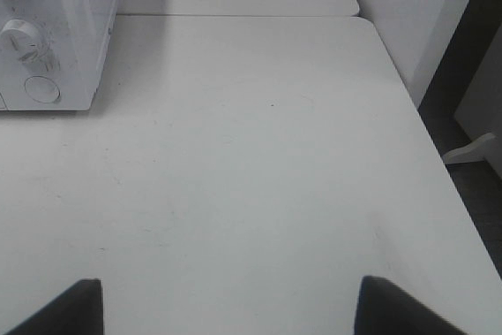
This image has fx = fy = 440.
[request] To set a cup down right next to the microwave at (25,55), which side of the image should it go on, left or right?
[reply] Left.
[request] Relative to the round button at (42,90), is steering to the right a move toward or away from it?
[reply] Away from.
